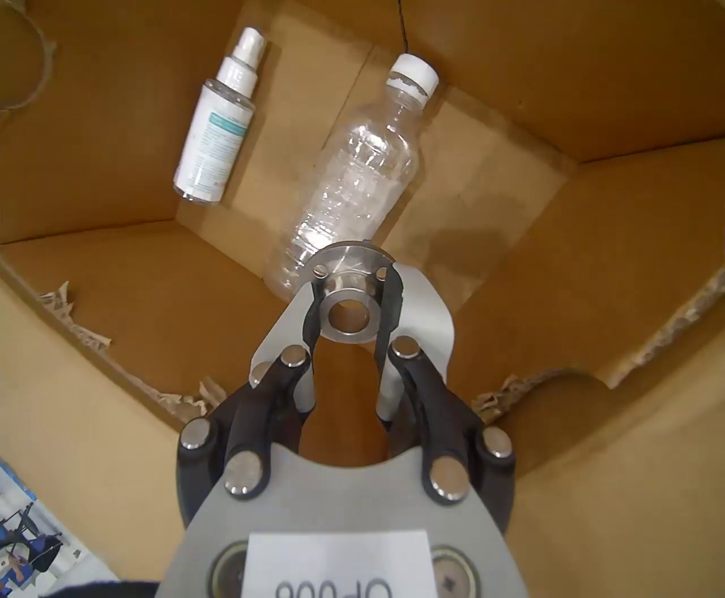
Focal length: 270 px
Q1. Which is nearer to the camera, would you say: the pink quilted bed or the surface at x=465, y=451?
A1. Not found.

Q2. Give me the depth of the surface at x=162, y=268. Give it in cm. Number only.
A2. 21.2

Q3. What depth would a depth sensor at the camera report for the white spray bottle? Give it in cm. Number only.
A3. 20.2

